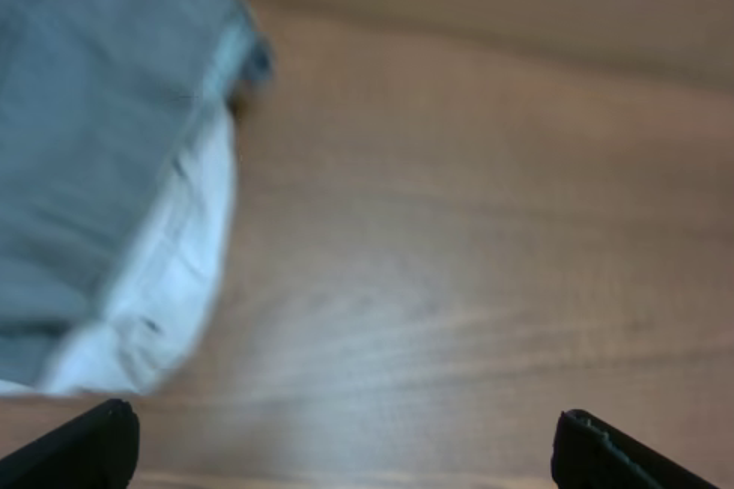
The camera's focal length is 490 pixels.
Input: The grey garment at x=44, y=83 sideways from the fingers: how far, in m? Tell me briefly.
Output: Roughly 0.160 meters to the left for the grey garment.
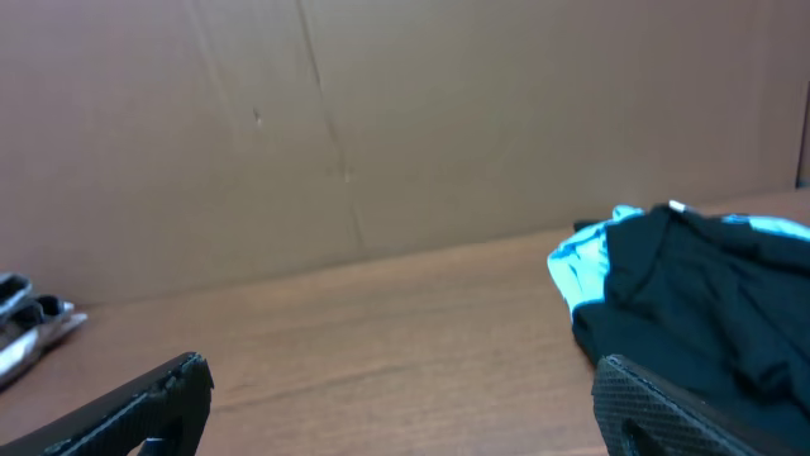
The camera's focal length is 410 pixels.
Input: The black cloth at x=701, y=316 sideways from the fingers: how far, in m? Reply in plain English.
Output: Roughly 0.250 meters to the right for the black cloth at x=701, y=316.
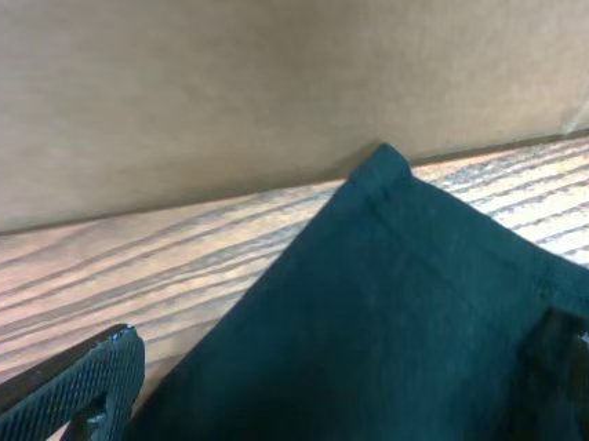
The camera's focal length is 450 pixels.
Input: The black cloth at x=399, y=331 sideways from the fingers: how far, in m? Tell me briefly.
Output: Roughly 0.015 meters to the right for the black cloth.
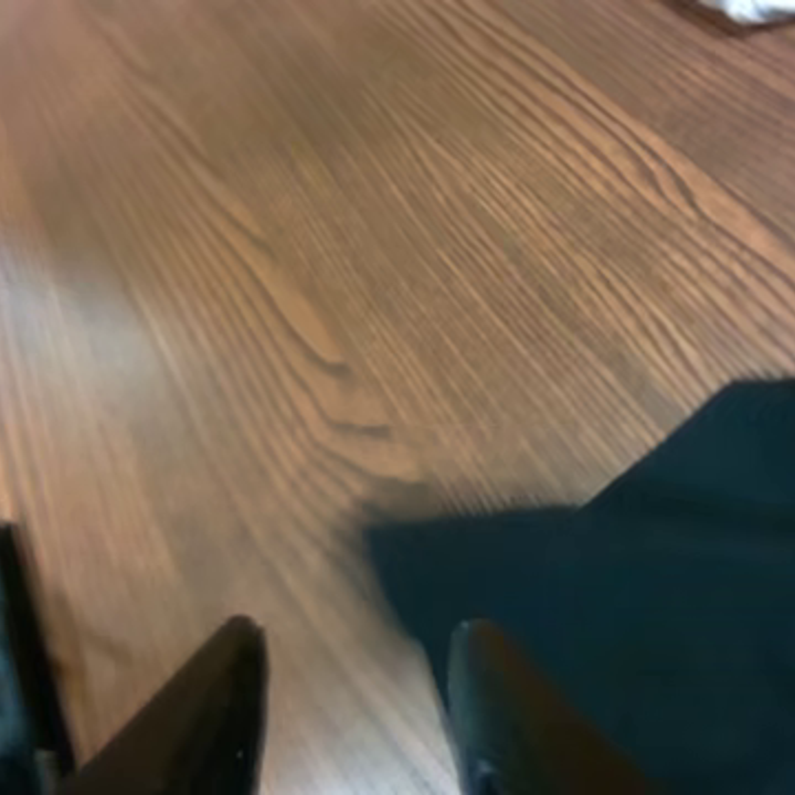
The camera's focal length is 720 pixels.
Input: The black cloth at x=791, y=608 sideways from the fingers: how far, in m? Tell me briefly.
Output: Roughly 0.137 meters to the right for the black cloth.
